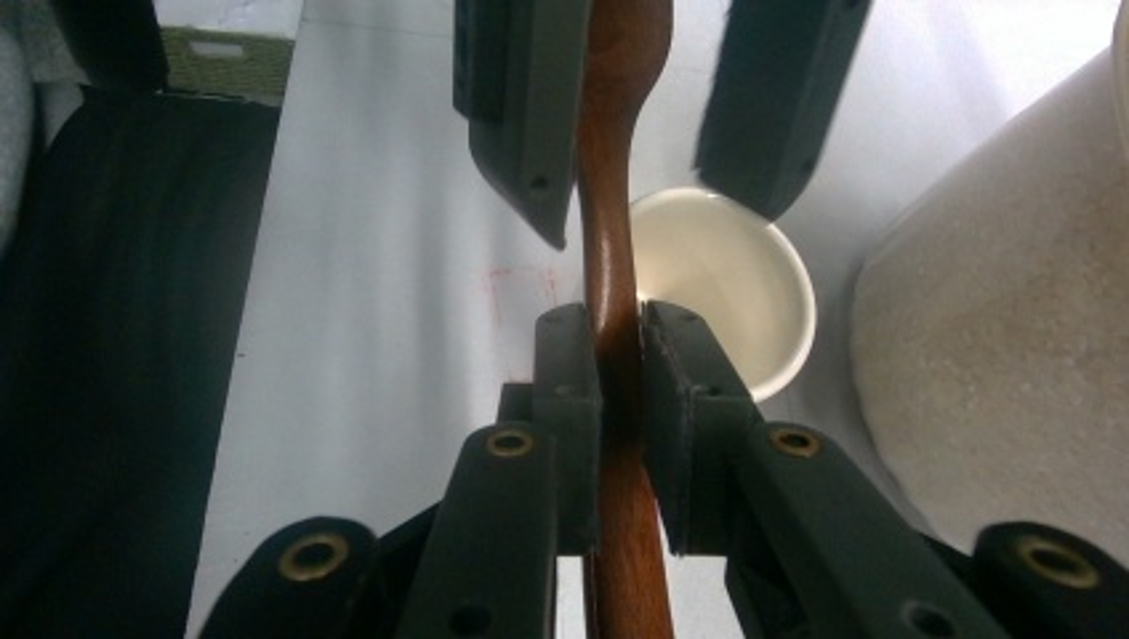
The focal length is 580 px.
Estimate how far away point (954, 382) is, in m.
0.167
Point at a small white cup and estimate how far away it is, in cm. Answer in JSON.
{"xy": [720, 264], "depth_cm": 17.9}
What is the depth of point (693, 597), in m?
0.192
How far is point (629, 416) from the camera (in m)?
0.092
